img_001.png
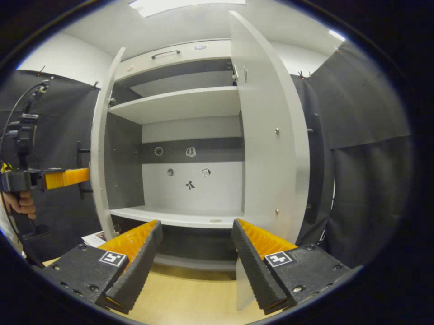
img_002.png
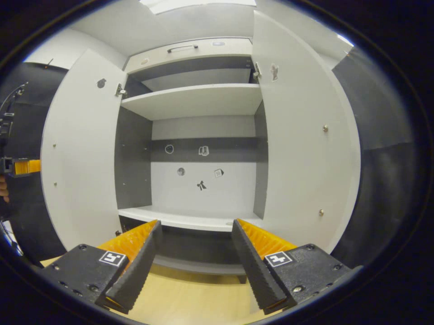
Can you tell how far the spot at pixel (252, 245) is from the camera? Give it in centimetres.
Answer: 9.6
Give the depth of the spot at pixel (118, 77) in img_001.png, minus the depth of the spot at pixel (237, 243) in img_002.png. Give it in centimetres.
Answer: 25.8
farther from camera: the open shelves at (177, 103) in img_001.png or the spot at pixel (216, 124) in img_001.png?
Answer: spot at pixel (216, 124) in img_001.png
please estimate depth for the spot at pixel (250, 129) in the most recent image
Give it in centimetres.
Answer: 56.9
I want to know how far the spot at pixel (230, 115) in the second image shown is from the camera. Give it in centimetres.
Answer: 57.9
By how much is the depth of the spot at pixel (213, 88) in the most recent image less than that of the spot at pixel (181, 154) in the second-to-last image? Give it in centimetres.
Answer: 26.3
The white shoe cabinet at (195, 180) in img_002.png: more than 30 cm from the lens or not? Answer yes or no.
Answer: Yes
